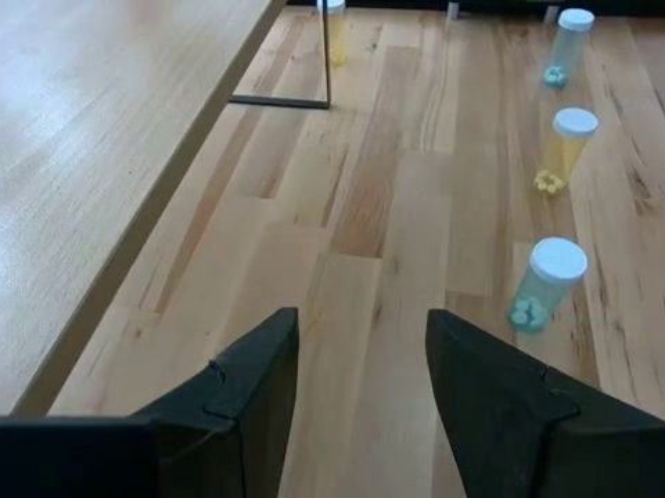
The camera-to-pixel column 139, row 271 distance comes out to 31.9 cm.
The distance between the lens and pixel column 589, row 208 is 33.1 cm.
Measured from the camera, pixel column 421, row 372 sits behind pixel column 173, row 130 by 8.8 cm.
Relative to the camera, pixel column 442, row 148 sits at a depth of 38.1 cm.
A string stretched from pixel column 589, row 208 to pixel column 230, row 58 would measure 27.4 cm.
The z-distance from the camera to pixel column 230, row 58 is 20.9 cm.
